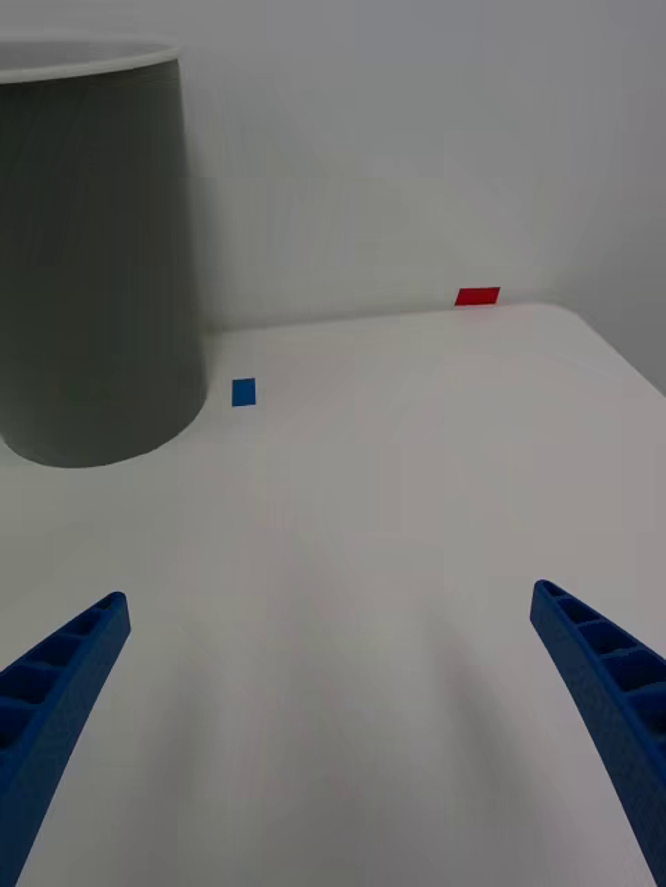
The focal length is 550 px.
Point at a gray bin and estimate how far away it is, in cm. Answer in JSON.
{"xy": [100, 330], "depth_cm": 31.3}
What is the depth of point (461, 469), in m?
0.37
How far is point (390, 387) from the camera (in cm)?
44.3
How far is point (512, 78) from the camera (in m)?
0.41
